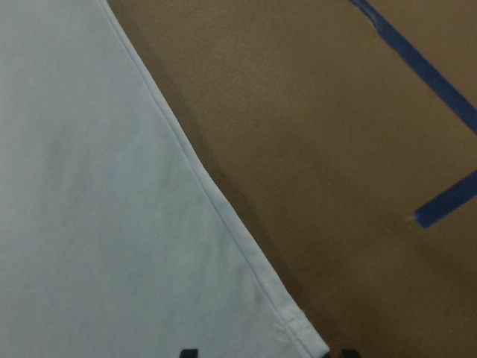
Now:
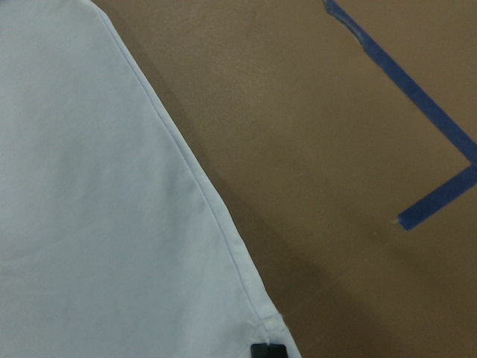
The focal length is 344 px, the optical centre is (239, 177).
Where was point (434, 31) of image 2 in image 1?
[454, 14]
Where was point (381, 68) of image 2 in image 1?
[397, 53]
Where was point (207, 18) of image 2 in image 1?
[209, 0]
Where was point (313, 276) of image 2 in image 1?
[320, 277]
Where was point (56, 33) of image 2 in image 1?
[50, 15]
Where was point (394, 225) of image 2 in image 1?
[410, 222]
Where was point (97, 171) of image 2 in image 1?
[87, 160]
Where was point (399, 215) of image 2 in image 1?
[416, 212]
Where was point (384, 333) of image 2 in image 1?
[399, 342]
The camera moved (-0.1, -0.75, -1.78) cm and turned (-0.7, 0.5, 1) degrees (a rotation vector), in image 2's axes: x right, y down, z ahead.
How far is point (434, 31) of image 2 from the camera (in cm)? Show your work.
Same point in image 1: (454, 14)
Lens distortion: small
Without the rotation = (454, 14) rotated by (0.7, -0.5, -1) degrees = (448, 6)
Parallax in y = 6 - 31 = -25 px
Pixels from centre = 6 - 177 = -171 px
Depth = (focal length * move down - pixels from centre * move ahead) / parallax = (344 * (-0.75) - (-171) * (-1.78)) / (-25) = (-258 - 304.38) / (-25) = -562.38 / (-25) = 22.5 cm
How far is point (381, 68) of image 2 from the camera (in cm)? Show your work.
Same point in image 1: (397, 53)
Lens distortion: small
Without the rotation = (397, 53) rotated by (0.7, -0.5, -1) degrees = (392, 46)
Parallax in y = 46 - 68 = -22 px
Pixels from centre = 46 - 177 = -131 px
Depth = (focal length * move down - pixels from centre * move ahead) / parallax = (344 * (-0.75) - (-131) * (-1.78)) / (-22) = (-258 - 233.18) / (-22) = -491.18 / (-22) = 22.3 cm
